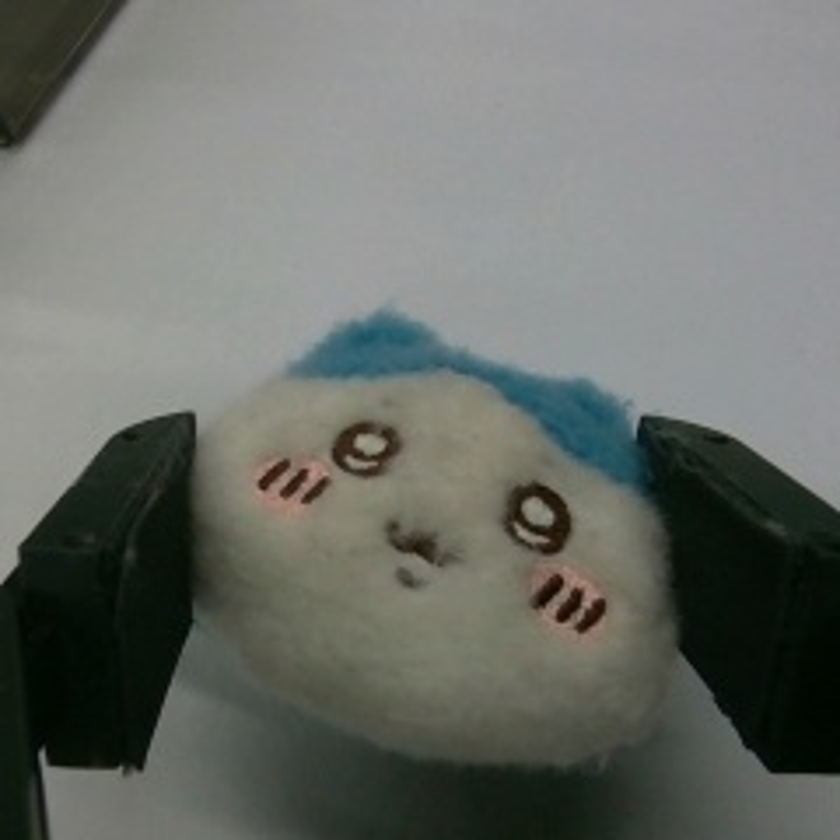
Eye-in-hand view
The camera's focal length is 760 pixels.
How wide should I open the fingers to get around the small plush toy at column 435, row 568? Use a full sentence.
The small plush toy at column 435, row 568 has a width of 2.1 inches.
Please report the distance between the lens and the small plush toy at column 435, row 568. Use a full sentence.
The estimated depth of the small plush toy at column 435, row 568 from the camera is 2.9 inches.
